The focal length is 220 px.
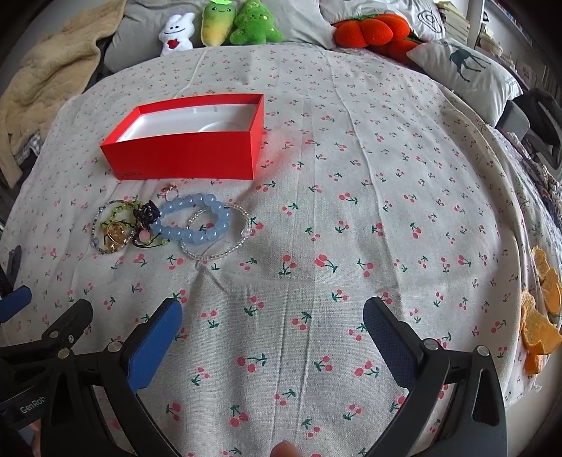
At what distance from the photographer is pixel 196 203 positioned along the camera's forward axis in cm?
19.6

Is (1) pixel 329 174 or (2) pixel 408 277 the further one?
(1) pixel 329 174

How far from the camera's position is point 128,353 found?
57 mm

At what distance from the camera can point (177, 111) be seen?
0.222 metres

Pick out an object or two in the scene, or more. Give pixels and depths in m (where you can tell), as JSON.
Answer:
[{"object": "red open box", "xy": [185, 154], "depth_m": 0.186}, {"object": "beige blanket", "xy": [46, 81]}, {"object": "small ring", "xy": [171, 191]}, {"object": "clear bead bracelet", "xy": [224, 251]}, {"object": "blue bead bracelet", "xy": [197, 230]}]

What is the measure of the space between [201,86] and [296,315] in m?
0.414

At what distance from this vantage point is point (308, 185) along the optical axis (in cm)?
20.3

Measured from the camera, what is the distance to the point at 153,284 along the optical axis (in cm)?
14.8

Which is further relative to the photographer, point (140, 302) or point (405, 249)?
point (405, 249)

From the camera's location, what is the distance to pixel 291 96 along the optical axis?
0.292 metres

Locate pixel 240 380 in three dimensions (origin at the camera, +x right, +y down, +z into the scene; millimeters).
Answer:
(-22, 91, 115)

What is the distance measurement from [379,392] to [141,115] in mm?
398

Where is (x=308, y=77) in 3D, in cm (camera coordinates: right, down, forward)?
(7.0, -33.0, 35.0)

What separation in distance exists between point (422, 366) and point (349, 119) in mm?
312

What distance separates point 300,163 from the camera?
0.216m

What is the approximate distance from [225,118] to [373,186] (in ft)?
0.587

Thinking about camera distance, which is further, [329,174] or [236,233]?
[329,174]

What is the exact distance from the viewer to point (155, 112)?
224mm
